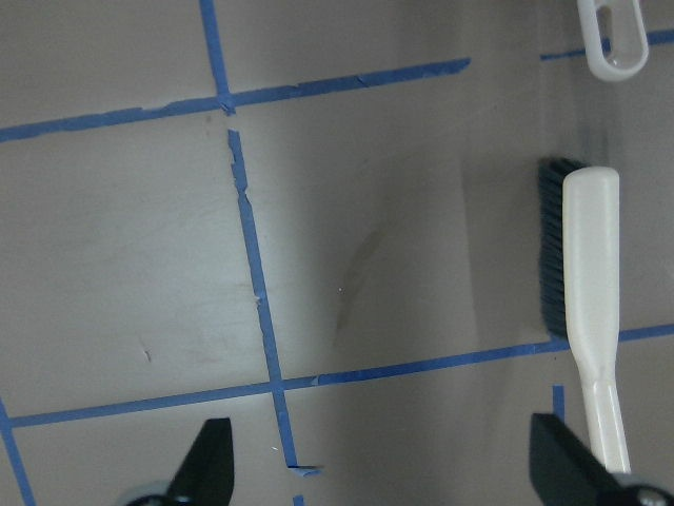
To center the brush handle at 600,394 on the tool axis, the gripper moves 18 centimetres to the right and 7 centimetres down.
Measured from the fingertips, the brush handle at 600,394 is 27 centimetres away.
